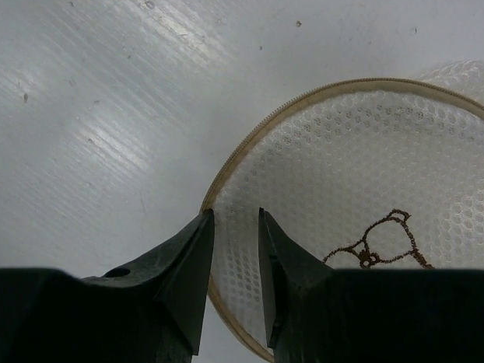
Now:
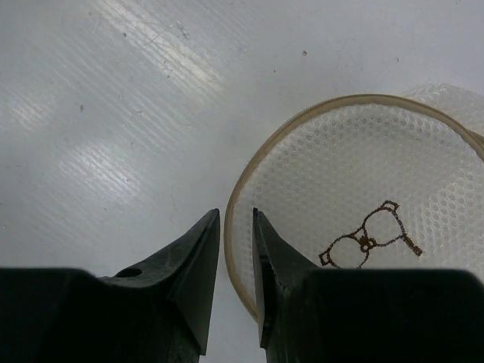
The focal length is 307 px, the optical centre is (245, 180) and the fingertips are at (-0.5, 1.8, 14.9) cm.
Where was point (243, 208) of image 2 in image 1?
[221, 215]
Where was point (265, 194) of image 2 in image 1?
[246, 200]
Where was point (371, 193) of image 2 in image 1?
[375, 200]
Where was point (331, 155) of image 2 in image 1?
[326, 155]
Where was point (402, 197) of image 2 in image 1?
[415, 206]
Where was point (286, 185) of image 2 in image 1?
[271, 189]
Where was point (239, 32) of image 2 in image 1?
out of view
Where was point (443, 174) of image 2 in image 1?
[469, 178]
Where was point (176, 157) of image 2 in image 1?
[143, 155]
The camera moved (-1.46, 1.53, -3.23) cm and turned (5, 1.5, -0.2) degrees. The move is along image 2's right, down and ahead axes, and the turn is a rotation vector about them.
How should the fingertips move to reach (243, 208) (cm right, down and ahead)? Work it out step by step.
In image 1: (221, 215)
Lens distortion: small
Corrected for the turn = (221, 215) rotated by (-5, -1.5, 0.2) degrees = (212, 243)
Parallax in y = 243 − 208 = 35 px
Pixels from centre = 243 − 180 = 63 px
Depth = (focal length × move down − pixels from centre × move ahead) ÷ parallax = (307 × 1.53 − 63 × (-3.23)) ÷ 35 = (469.71 − (-203.49)) ÷ 35 = 673.2 ÷ 35 = 19.2 cm
Right of the camera = (x − centre x) × depth ÷ focal length = (243 − 245) × 19.2 ÷ 307 = -0.1 cm
Down from the camera = (y − centre y) × depth ÷ focal length = (208 − 180) × 19.2 ÷ 307 = 1.8 cm
Offset = (right, down, depth) − fingertips = (-0.1, 1.8, 19.2) − (-0.5, 1.8, 14.9) = (0.4, 0.0, 4.3) cm
If I closed now, would that point be between the fingertips? no
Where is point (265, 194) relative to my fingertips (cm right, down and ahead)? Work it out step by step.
In image 1: (246, 200)
Lens distortion: small
Corrected for the turn = (246, 200) rotated by (-5, -1.5, 0.2) degrees = (238, 227)
Parallax in y = 227 − 194 = 33 px
Pixels from centre = 227 − 180 = 47 px
Depth = (focal length × move down − pixels from centre × move ahead) ÷ parallax = (307 × 1.53 − 47 × (-3.23)) ÷ 33 = (469.71 − (-151.81)) ÷ 33 = 621.52 ÷ 33 = 18.8 cm
Right of the camera = (x − centre x) × depth ÷ focal length = (265 − 245) × 18.8 ÷ 307 = 1.2 cm
Down from the camera = (y − centre y) × depth ÷ focal length = (194 − 180) × 18.8 ÷ 307 = 0.9 cm
Offset = (right, down, depth) − fingertips = (1.2, 0.9, 18.8) − (-0.5, 1.8, 14.9) = (1.7, -0.9, 3.9) cm
If I closed now, would that point be between the fingertips? no
